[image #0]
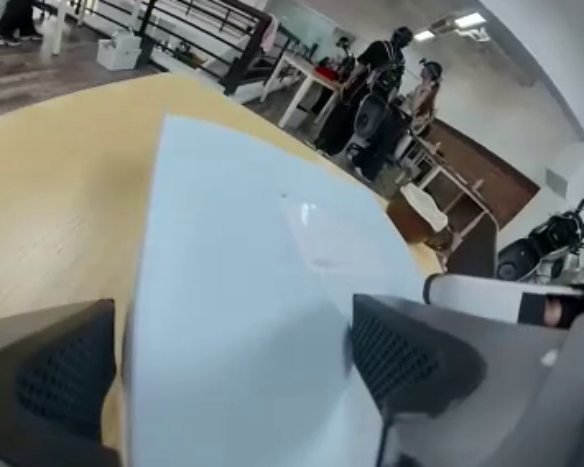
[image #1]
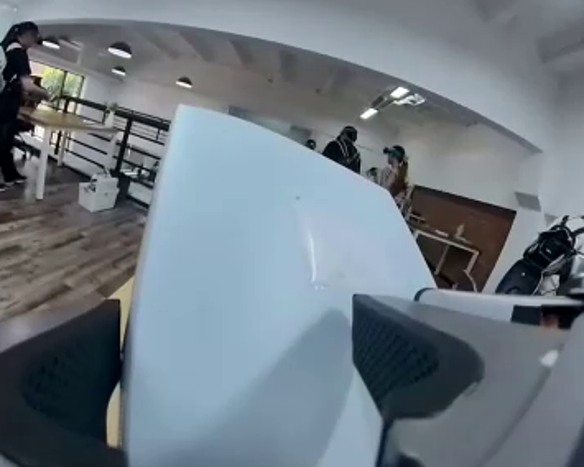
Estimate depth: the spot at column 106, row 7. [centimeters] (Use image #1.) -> 187 cm.
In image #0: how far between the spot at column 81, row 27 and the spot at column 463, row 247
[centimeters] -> 451 cm.
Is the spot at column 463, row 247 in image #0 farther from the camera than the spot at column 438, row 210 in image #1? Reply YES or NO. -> NO.
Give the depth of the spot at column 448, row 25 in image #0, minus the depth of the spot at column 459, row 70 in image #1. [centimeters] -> 122 cm.
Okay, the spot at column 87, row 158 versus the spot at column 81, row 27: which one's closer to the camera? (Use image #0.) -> The spot at column 87, row 158.
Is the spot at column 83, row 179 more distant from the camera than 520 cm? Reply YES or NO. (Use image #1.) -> NO.
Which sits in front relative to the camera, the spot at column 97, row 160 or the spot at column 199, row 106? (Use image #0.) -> The spot at column 97, row 160.
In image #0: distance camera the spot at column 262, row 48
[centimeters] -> 208 cm.
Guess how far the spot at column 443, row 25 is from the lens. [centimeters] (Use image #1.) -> 202 cm.
